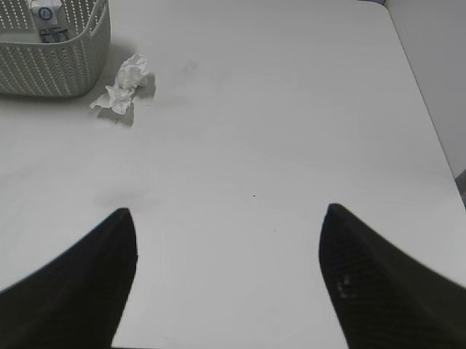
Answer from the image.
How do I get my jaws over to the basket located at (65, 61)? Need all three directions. left by 17.3 cm, then up by 1.0 cm, then forward by 30.5 cm
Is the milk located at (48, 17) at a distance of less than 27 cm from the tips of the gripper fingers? no
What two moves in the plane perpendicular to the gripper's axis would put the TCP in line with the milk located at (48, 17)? left by 20.3 cm, then up by 5.3 cm
